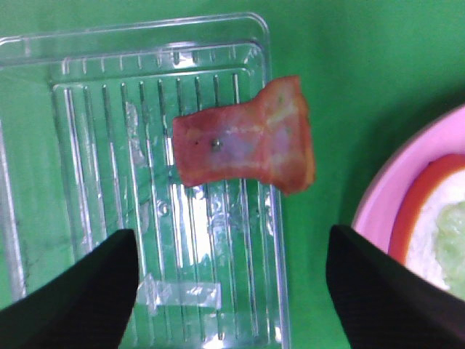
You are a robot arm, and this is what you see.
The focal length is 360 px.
Hey, is the slice near column 248, row 152 within 0.2 m of your fingertips right now? Answer yes or no.
Answer:
Yes
